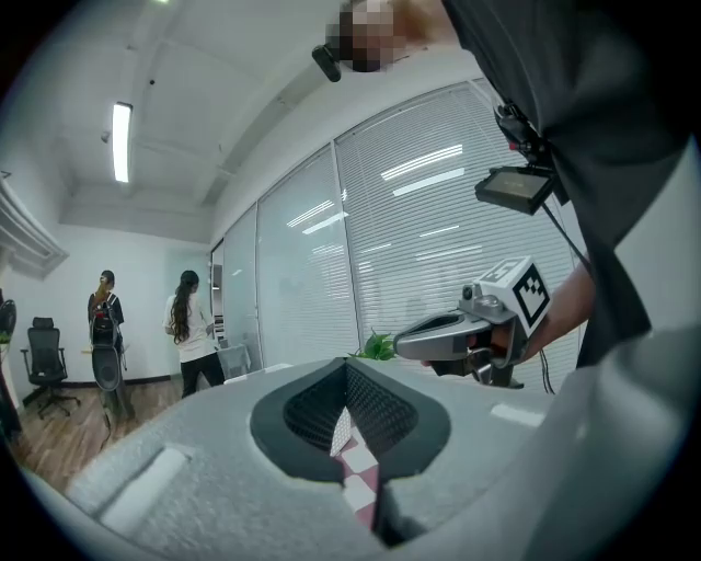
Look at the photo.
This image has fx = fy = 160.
**Tell me which of the surface at column 305, row 149 and the surface at column 417, row 239 is more distant from the lens.**
the surface at column 305, row 149

**Where along the depth axis is the surface at column 249, row 142, counting from the camera?**
about 6.2 ft

**depth of the surface at column 232, row 296**
about 6.3 ft

